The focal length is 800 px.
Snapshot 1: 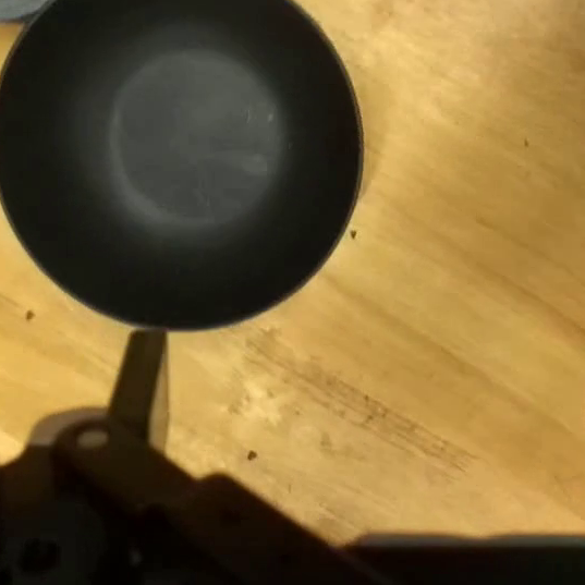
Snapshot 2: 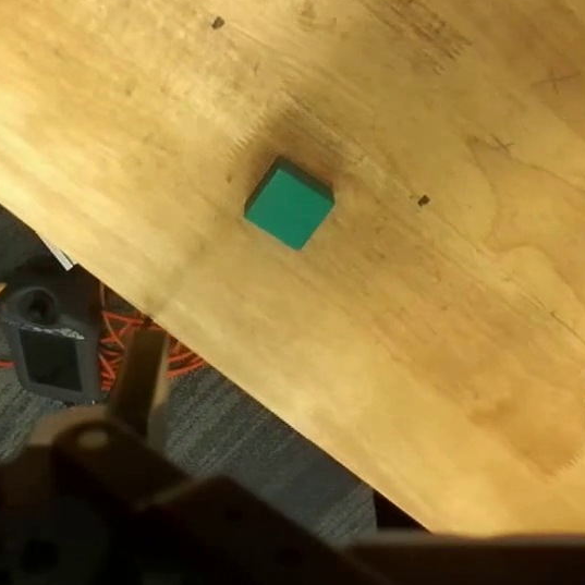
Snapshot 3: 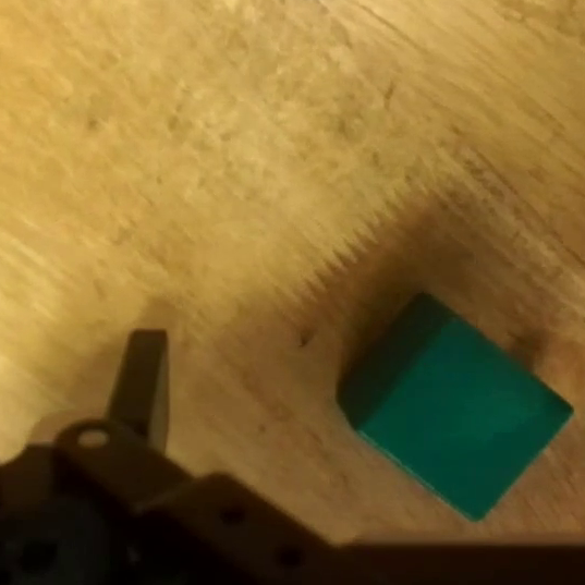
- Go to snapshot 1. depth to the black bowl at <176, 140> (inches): 16.4
